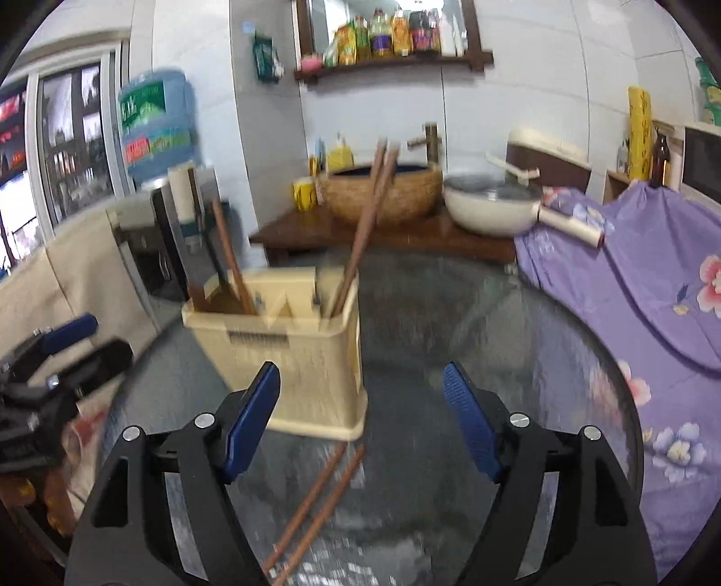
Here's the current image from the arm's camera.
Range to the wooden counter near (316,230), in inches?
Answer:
31.8
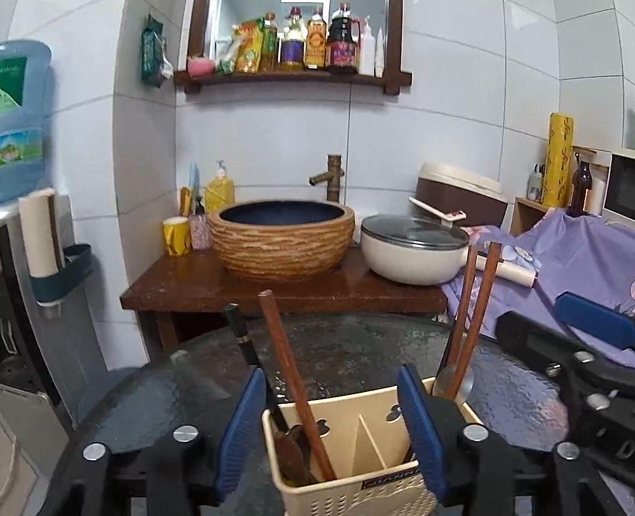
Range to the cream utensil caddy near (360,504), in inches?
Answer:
6.6
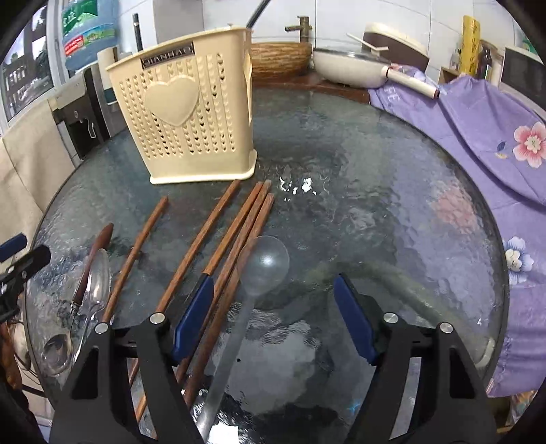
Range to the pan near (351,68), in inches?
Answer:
19.2
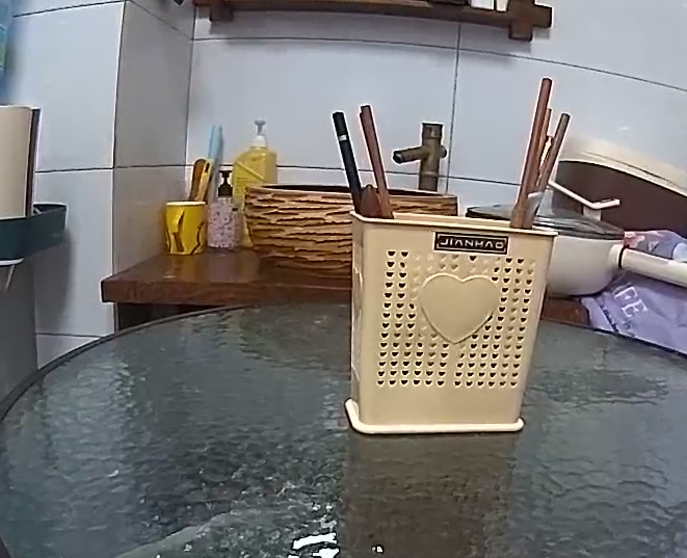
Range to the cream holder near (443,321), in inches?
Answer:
17.5
